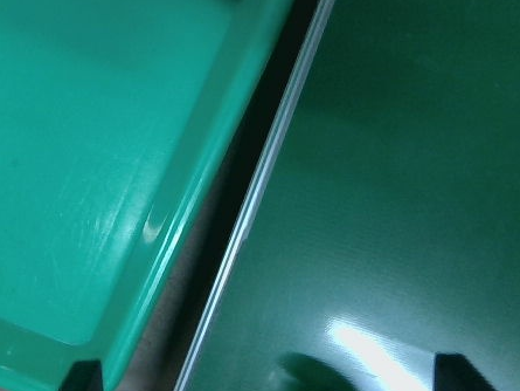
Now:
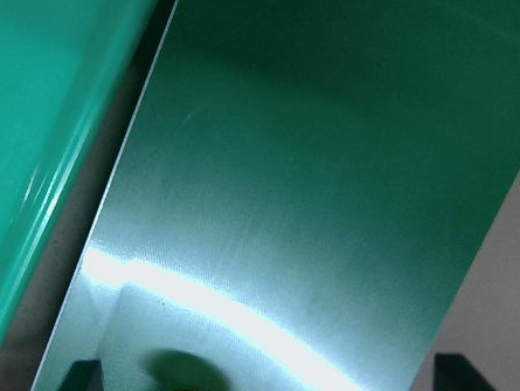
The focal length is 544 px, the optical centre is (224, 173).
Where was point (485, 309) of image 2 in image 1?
out of view
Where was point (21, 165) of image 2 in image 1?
[138, 200]
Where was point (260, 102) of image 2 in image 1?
[391, 138]
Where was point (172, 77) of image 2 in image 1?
[306, 118]
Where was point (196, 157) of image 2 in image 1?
[329, 193]
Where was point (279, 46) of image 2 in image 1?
[411, 83]
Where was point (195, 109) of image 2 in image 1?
[328, 147]
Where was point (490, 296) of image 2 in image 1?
out of view
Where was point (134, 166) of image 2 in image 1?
[270, 204]
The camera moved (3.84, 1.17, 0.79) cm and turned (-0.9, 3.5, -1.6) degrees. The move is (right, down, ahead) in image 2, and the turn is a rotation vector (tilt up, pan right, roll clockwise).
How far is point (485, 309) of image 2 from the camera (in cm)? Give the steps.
In image 1: out of view, so can't triangulate
Depth by eye: about 31.2 cm
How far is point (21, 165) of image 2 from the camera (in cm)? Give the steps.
In image 1: (138, 200)
Lens distortion: small
Corrected for the turn = (138, 200) rotated by (0.9, -3.5, 1.6) degrees = (103, 189)
Shift in x = 103 - 21 = 82 px
Pixels from centre = 103 - 224 = -121 px
Depth = (focal length * move right - pixels from centre * move ahead) / shift = (544 * 3.84 - (-121) * 0.79) / 82 = (2088.96 - (-95.59)) / 82 = 2184.55 / 82 = 26.6 cm
